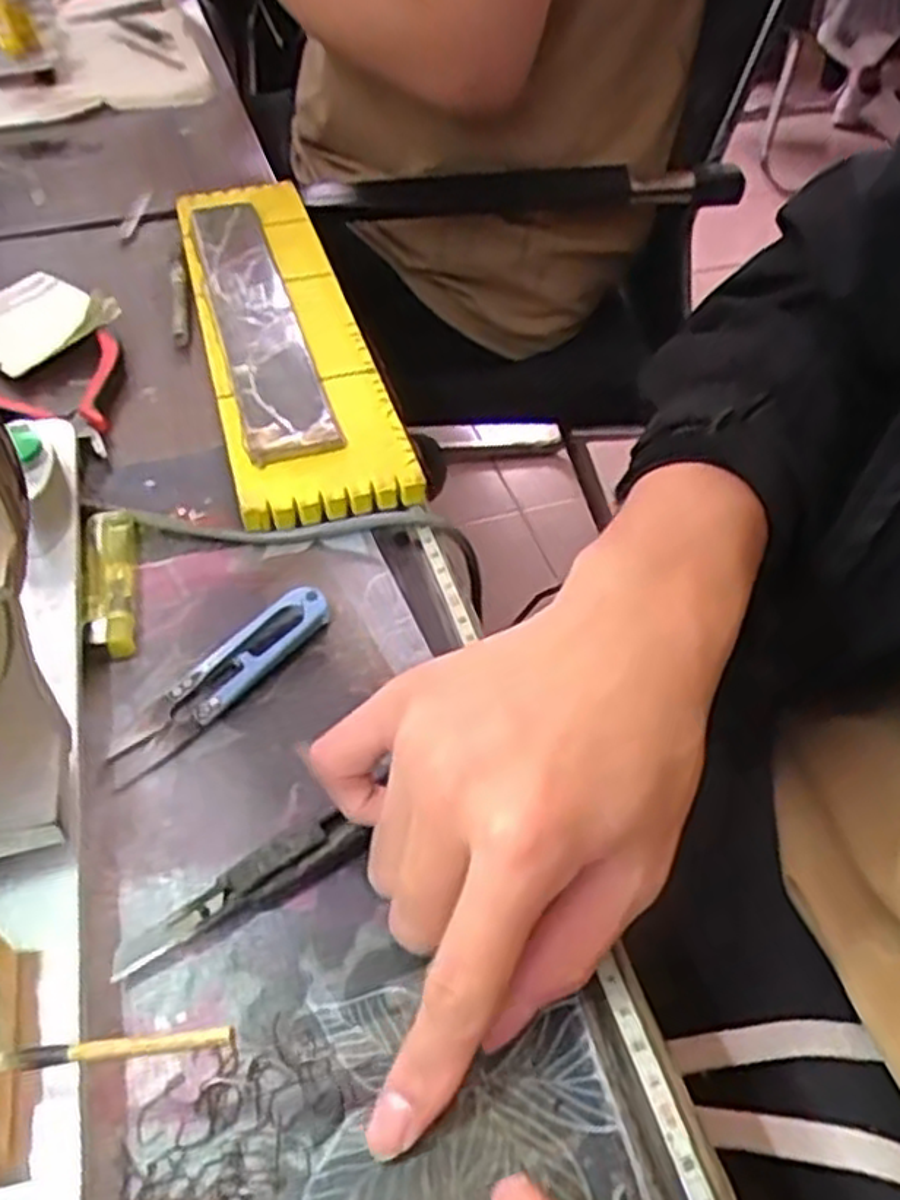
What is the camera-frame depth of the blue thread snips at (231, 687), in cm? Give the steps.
Opposite edges: (116, 783), (327, 600)
Actual span across the view ≈ 10.3 cm
Span in the image = √((327 - 116)² + (783 - 600)²) = 279 px
Focal length ≈ 950 px
Distance = focal length · actual span / span in the image = 950 · 10.3 / 279 = 35.1 cm
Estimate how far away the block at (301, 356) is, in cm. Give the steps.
Opposite edges: (263, 183), (337, 520)
Actual span across the view ≈ 18.1 cm
Span in the image = √((337 - 263)² + (520 - 183)²) = 345 px
Distance = focal length · actual span / span in the image = 950 · 18.1 / 345 = 49.8 cm
